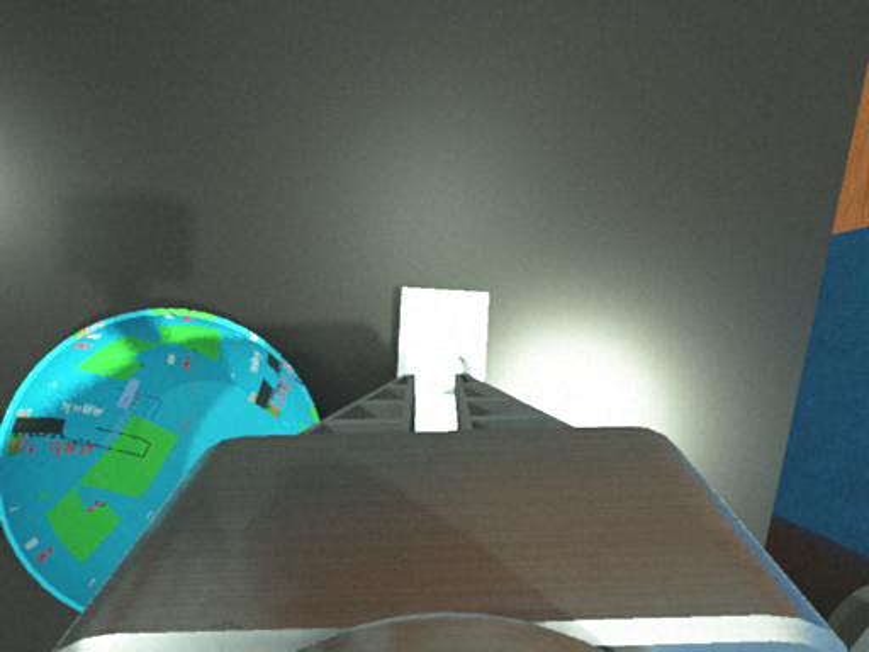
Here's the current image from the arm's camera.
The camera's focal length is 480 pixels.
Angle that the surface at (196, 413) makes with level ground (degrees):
0
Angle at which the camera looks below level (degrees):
85
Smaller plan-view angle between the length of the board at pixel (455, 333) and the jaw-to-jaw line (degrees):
86
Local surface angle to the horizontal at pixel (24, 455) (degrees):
69
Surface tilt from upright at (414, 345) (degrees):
90
